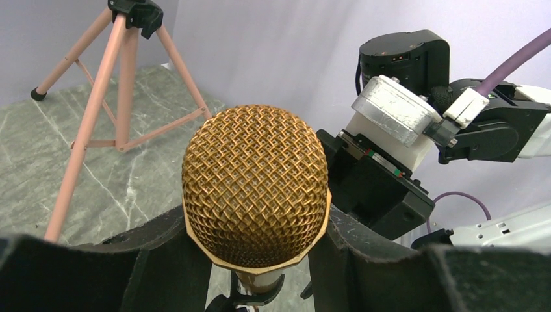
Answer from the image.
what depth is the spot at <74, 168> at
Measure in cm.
Around 30.8 centimeters.
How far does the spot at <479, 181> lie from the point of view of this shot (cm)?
Around 63.2 centimeters.
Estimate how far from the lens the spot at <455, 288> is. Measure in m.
Around 0.031 meters.
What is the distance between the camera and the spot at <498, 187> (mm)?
Around 622 millimeters.
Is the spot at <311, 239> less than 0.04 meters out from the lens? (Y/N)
N.
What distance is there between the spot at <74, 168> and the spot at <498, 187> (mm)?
Around 790 millimeters.
